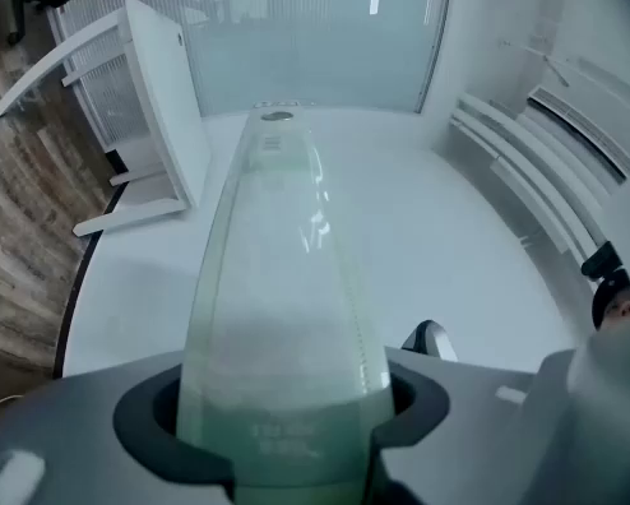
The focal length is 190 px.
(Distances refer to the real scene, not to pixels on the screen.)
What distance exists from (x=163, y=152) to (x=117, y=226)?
568 mm

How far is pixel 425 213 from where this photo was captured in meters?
0.985

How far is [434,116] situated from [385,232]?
1.246m

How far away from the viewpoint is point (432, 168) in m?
1.296

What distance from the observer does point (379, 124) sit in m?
1.242

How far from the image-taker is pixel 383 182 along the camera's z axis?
109.0cm

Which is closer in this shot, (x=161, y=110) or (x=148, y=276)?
(x=161, y=110)

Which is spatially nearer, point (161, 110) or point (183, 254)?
point (161, 110)

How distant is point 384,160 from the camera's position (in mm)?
1247

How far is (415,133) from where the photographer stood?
1.358 metres

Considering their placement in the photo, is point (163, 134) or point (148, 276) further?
point (148, 276)

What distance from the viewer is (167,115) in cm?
43.1

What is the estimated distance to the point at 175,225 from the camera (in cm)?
73.4

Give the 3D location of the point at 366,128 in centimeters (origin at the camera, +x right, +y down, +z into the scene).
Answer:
(39.3, -89.4, 124.8)

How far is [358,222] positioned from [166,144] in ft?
2.698

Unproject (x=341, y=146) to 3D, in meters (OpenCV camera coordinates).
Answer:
(0.200, -0.756, 1.274)

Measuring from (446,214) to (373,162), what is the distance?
0.563 metres

